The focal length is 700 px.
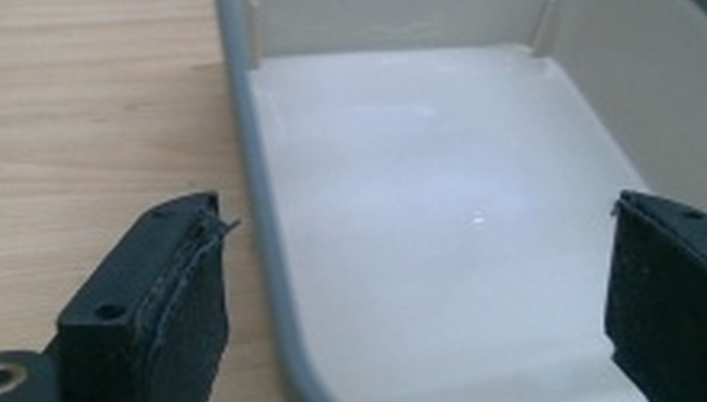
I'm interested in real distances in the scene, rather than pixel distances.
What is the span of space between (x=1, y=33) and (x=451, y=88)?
0.737ft

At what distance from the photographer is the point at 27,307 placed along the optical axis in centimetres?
23.6

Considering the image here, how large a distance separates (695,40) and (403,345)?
0.170m

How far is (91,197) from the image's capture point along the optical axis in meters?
0.274

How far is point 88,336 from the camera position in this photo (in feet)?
0.223

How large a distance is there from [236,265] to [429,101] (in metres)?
0.134

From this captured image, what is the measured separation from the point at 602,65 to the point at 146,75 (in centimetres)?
21.9

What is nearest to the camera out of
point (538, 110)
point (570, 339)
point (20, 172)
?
point (570, 339)

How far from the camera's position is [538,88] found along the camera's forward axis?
355 millimetres

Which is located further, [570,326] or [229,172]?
[229,172]

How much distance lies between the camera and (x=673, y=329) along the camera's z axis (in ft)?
0.280

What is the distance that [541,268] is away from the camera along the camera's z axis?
0.896 ft

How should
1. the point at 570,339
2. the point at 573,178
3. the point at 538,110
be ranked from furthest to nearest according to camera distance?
the point at 538,110
the point at 573,178
the point at 570,339

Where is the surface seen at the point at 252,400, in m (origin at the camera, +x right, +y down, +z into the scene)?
(-0.032, 0.064, 0.222)

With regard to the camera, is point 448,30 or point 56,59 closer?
point 56,59

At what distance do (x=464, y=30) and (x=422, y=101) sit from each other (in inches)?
2.19

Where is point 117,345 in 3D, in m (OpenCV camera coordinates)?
(-0.023, 0.014, 0.068)

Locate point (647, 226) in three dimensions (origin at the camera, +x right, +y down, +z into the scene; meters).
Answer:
(0.038, 0.003, 0.091)

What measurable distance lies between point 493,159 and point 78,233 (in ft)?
0.581

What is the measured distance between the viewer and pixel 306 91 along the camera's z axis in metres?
0.333

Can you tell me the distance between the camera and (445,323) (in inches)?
9.86

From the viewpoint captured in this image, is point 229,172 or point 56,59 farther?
point 56,59

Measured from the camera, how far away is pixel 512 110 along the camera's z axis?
0.340 meters
